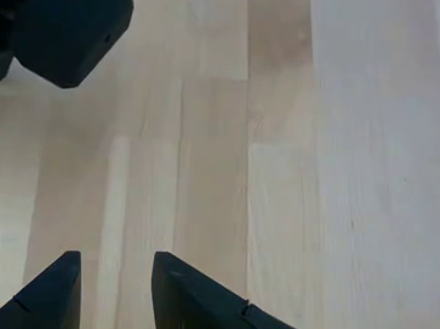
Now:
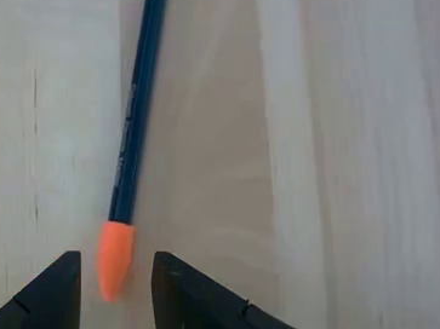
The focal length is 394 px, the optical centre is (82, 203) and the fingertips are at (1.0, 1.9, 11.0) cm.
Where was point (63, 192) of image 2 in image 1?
out of view
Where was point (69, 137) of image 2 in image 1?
[3, 225]
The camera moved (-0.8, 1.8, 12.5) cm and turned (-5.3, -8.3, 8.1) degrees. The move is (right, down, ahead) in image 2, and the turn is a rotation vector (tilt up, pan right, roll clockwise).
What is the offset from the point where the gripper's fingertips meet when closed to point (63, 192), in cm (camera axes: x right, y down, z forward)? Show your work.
Same point in image 1: out of view, so can't triangulate
Estimated depth ≈ 13.6 cm
Right of the camera = (x − centre x) × depth ÷ focal length = (63 − 82) × 13.6 ÷ 394 = -0.7 cm
Down from the camera = (y − centre y) × depth ÷ focal length = (192 − 203) × 13.6 ÷ 394 = -0.4 cm
Offset = (right, down, depth) − fingertips = (-0.7, -0.4, 13.6) − (1.0, 1.9, 11.0) = (-1.7, -2.3, 2.6) cm
Between the fingers? no
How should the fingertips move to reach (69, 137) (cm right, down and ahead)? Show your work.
Same point in image 1: (3, 225)
Lens distortion: small
With the camera's turn undone = (3, 225) rotated by (5.3, 8.3, -8.1) degrees = (62, 195)
Disparity in y = 195 − 137 = 58 px
Pixels from centre = 195 − 203 = -8 px
Depth = (focal length × move down − pixels from centre × move ahead) ÷ disparity = (394 × 1.8 − (-8) × 12.5) ÷ 58 = (709.2 − (-100)) ÷ 58 = 809.2 ÷ 58 = 14.0 cm
Right of the camera = (x − centre x) × depth ÷ focal length = (69 − 82) × 14.0 ÷ 394 = -0.5 cm
Down from the camera = (y − centre y) × depth ÷ focal length = (137 − 203) × 14.0 ÷ 394 = -2.3 cm
Offset = (right, down, depth) − fingertips = (-0.5, -2.3, 14.0) − (1.0, 1.9, 11.0) = (-1.5, -4.2, 3.0) cm
Between the fingers? no
